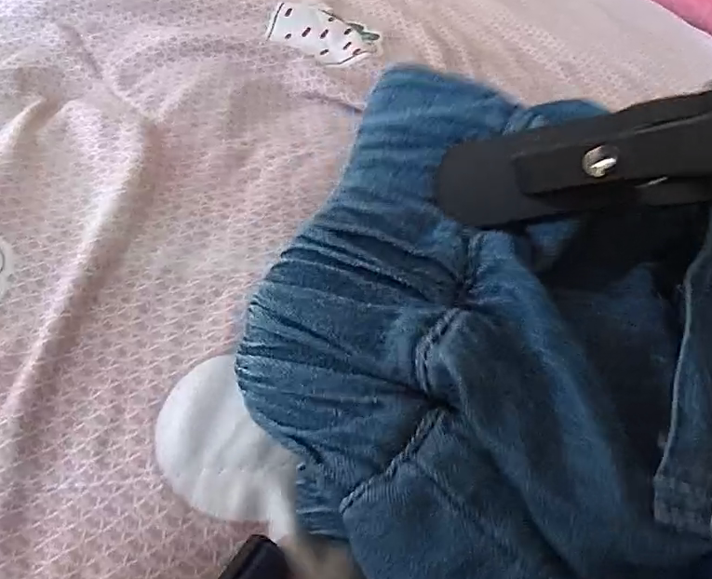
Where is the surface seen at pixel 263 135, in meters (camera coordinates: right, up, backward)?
(-0.036, 0.058, -0.208)

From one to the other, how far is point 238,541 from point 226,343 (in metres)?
0.049

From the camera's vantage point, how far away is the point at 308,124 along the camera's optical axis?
0.221m

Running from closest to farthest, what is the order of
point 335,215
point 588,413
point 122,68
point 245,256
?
point 588,413 < point 335,215 < point 245,256 < point 122,68

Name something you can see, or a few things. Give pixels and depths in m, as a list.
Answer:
- pink strawberry-print bedspread (23, 287): 0.142 m

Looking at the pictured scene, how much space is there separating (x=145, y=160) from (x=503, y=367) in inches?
5.84

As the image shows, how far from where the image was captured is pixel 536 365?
85 millimetres

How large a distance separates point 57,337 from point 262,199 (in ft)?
0.250

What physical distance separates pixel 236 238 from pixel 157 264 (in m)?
0.024

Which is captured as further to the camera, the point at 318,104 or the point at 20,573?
the point at 318,104

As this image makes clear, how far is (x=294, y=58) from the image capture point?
25.9 cm

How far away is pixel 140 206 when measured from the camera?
0.553ft

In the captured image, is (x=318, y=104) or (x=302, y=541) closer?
(x=302, y=541)

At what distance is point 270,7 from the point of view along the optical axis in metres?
0.300

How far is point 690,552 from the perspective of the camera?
75mm

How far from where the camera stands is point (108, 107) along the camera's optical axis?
0.204 metres

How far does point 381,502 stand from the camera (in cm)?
8.5

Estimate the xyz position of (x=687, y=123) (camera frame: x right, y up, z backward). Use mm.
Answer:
(43, 25, -67)
